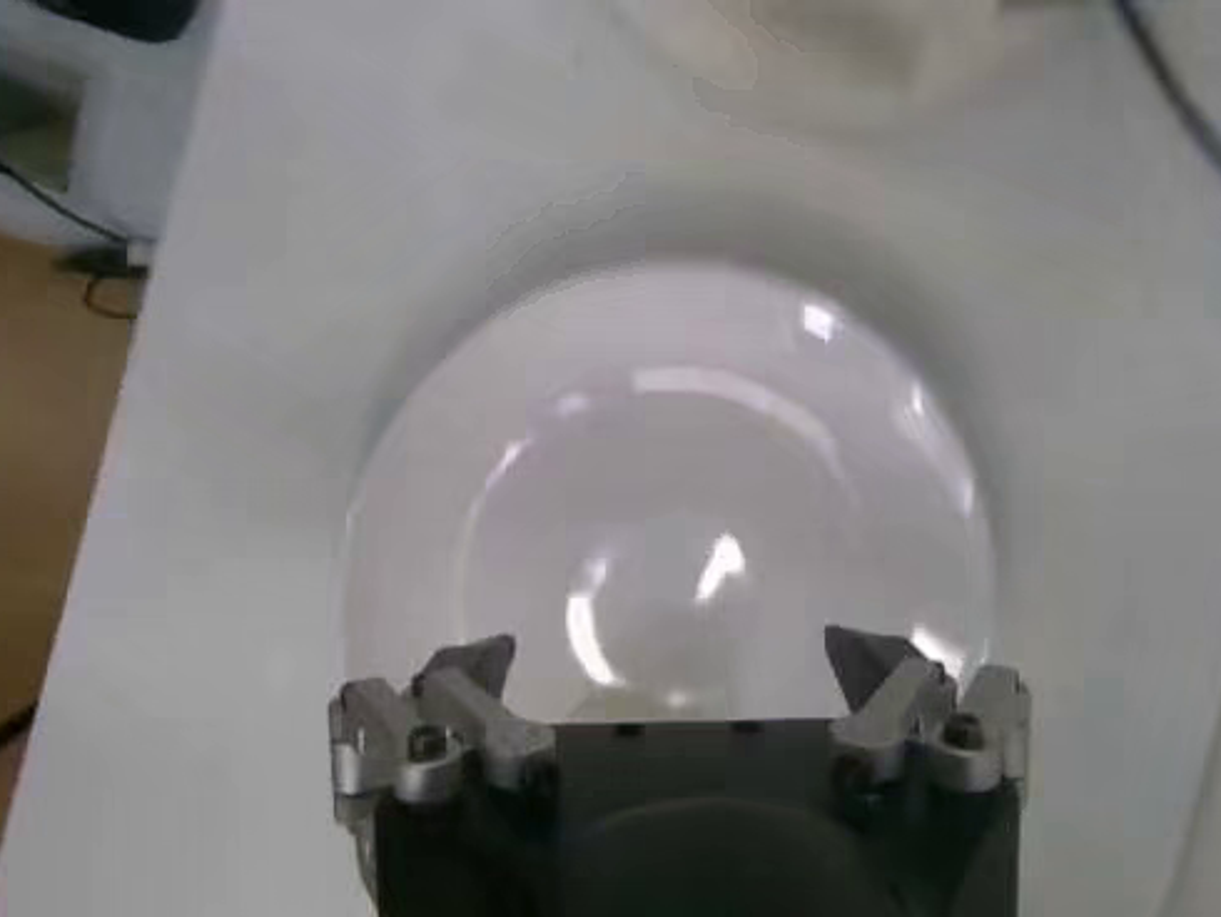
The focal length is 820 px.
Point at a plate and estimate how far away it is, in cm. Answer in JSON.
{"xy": [671, 472], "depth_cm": 40.9}
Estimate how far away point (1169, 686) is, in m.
0.46
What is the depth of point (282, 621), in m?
0.39
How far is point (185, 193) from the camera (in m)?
0.38
